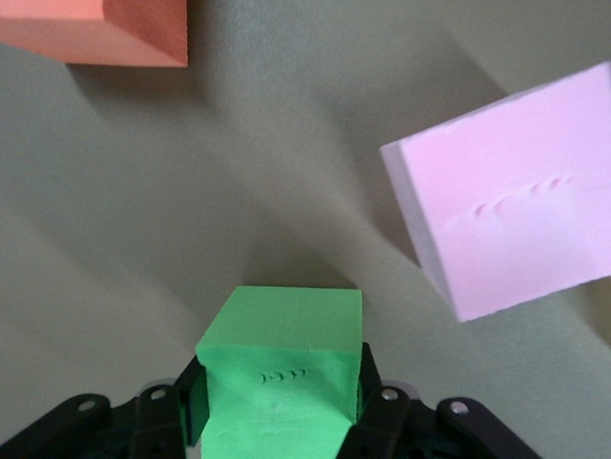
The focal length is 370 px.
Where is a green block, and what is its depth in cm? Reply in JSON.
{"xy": [279, 353], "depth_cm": 12.9}
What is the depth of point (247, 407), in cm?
13.4
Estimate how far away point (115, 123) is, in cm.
17.8
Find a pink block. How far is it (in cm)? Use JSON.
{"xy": [503, 185], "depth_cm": 11.1}
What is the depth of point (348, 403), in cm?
13.1
